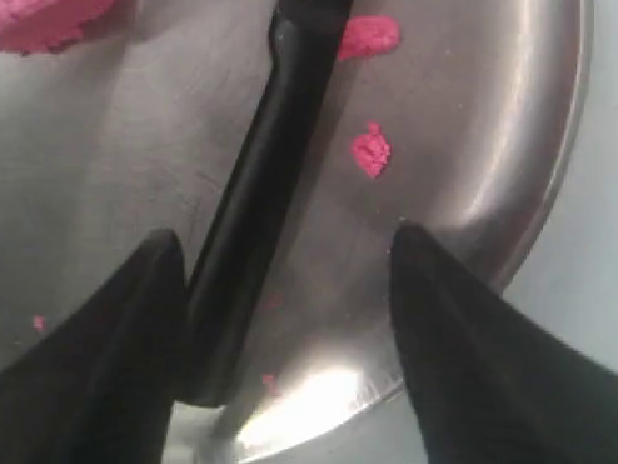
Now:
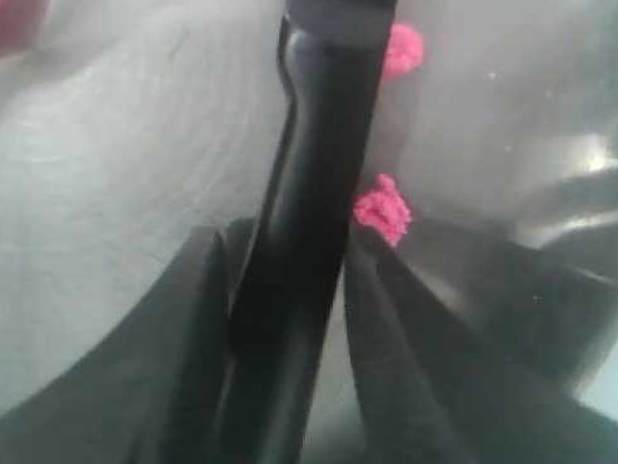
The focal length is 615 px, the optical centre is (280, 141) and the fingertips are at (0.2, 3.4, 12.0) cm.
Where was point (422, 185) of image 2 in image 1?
[399, 129]
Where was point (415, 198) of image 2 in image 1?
[394, 138]
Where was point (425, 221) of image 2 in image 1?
[401, 155]
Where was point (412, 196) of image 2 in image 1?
[392, 137]
